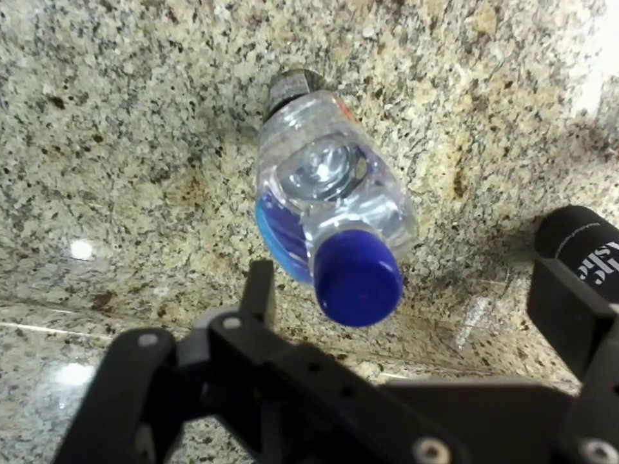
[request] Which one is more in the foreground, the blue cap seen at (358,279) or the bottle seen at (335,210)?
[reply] the blue cap
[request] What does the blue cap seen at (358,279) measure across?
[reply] about 2.9 cm
